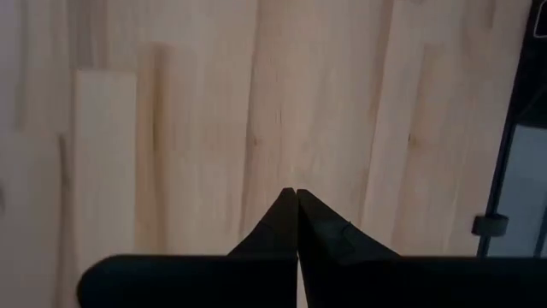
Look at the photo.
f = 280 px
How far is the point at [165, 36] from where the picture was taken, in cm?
Around 22 cm.

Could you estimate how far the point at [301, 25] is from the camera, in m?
Its depth is about 0.25 m.

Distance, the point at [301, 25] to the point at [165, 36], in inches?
Close to 5 in.

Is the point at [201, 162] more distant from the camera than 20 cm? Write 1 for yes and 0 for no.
1

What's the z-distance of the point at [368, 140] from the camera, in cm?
Around 30 cm.

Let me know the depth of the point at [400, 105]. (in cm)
That's 30 cm.

